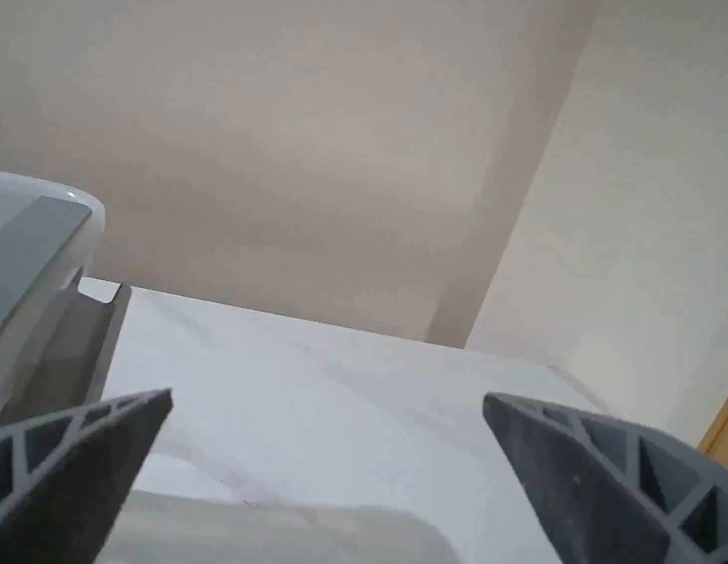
Find the depth of pixel 659,480. Roughly is fine. 8 cm or so.
Find the depth of pixel 241,175. Roughly is fine. 93 cm or so.
Find the depth of pixel 225,309. Roughly is fine. 73 cm or so.
Find the depth of pixel 293,234. Roughly is fine. 100 cm or so.
